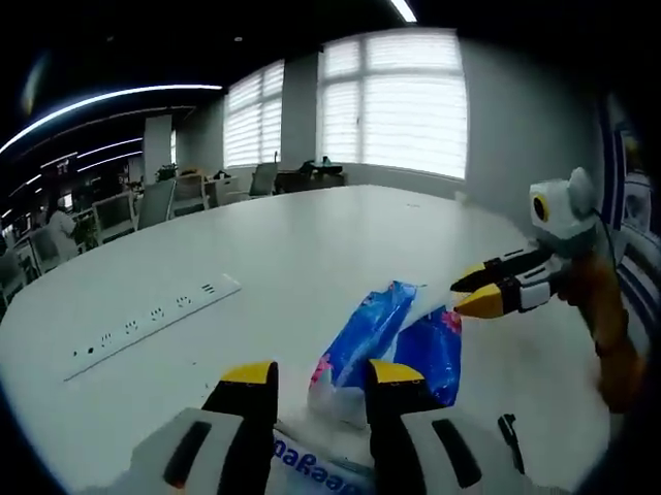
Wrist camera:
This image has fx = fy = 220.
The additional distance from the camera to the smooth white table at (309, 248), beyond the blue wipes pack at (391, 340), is 28.8 centimetres.
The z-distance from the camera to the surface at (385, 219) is 67.1 centimetres.
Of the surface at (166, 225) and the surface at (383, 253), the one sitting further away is the surface at (166, 225).
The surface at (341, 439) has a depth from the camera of 11.4 centimetres.
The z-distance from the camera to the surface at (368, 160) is 211.1 centimetres.
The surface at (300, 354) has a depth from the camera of 19.0 centimetres.
